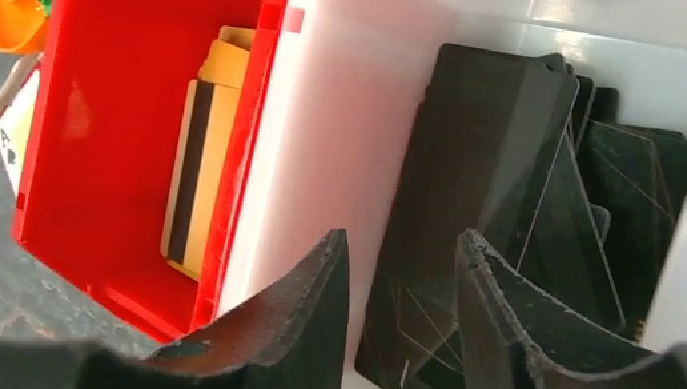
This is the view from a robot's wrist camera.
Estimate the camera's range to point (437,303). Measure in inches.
7.9 in
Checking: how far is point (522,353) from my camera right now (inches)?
2.8 in
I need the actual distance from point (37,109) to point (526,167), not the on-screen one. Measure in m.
0.187 m
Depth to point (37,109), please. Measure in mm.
236 mm
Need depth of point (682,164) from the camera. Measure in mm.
160 mm
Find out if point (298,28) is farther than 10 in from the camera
no
